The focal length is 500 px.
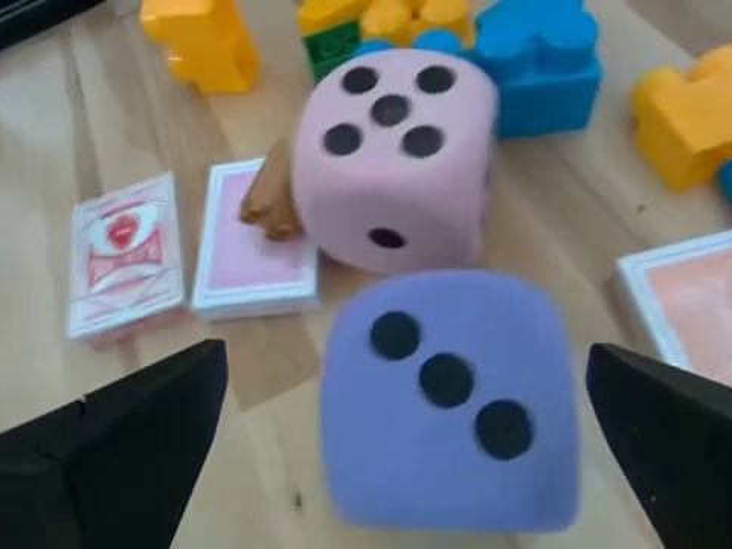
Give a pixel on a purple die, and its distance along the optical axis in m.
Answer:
[447, 398], 0.149 m

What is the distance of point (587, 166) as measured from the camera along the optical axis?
26.4cm

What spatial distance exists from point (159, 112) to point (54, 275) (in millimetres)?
134

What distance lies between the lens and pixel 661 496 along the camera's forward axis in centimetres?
8.5

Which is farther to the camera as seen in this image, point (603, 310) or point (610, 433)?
point (603, 310)

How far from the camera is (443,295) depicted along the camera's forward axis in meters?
0.162

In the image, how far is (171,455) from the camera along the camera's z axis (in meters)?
0.082

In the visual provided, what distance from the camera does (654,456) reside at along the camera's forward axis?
0.086 metres

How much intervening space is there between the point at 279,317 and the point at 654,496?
198 mm

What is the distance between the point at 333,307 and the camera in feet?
0.841

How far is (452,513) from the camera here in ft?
0.448

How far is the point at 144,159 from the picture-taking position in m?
0.333

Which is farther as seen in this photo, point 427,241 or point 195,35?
point 195,35

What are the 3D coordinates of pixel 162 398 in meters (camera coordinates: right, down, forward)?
(-0.032, 0.020, 0.079)

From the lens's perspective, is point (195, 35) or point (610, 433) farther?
point (195, 35)

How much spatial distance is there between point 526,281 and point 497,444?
11.9 cm

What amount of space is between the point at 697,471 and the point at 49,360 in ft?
0.995

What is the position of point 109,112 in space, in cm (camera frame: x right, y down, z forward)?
(-18.9, -12.0, 36.3)
